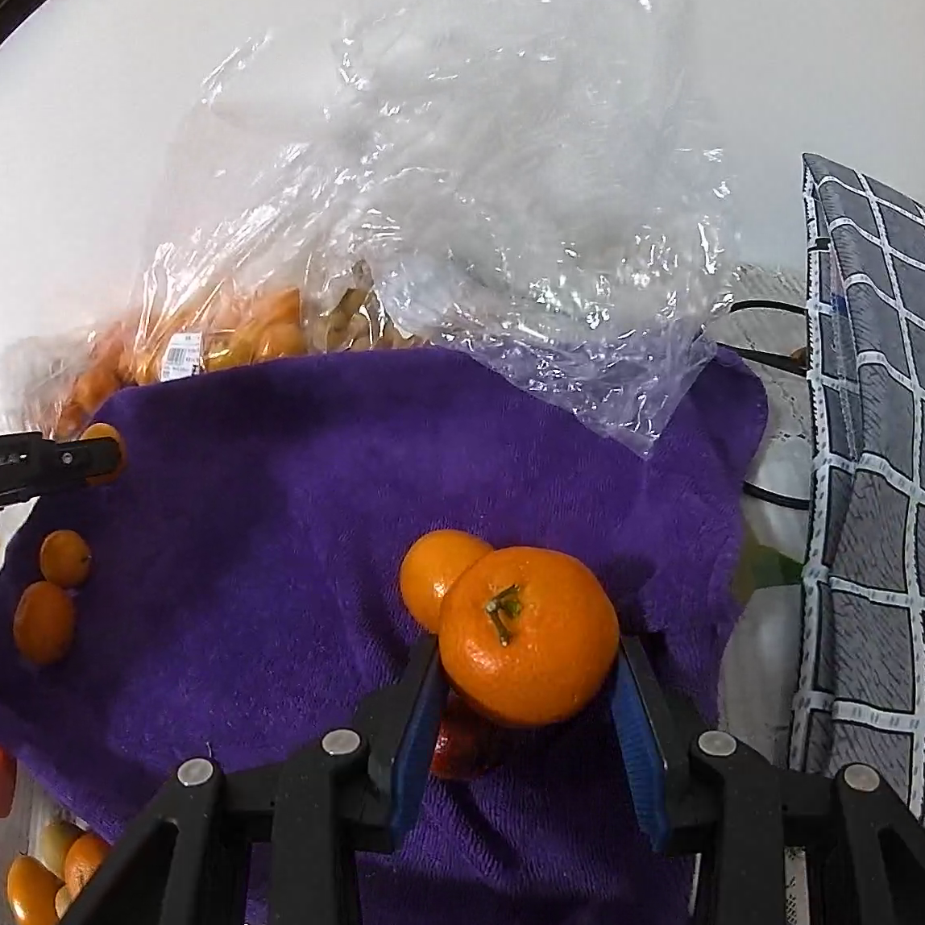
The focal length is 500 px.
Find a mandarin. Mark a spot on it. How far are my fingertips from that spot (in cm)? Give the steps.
Where the fingertips would meet: at (533, 660), depth ≈ 12.9 cm
Mandarin: at (529, 620), depth ≈ 10.0 cm
Forward = object depth - fingertip depth = 10.0 - 12.9 = -2.9 cm
Right of the fingertips ≈ -0.1 cm
Down from the fingertips ≈ -1.7 cm
Total distance = √(forward² + right² + down²) = √((-2.9)² + (-0.1)² + (-1.7)²) = 3.4 cm
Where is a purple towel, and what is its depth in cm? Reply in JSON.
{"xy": [238, 606], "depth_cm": 16.6}
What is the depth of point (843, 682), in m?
0.112
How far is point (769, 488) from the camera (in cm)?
18.2
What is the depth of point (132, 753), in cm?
12.9
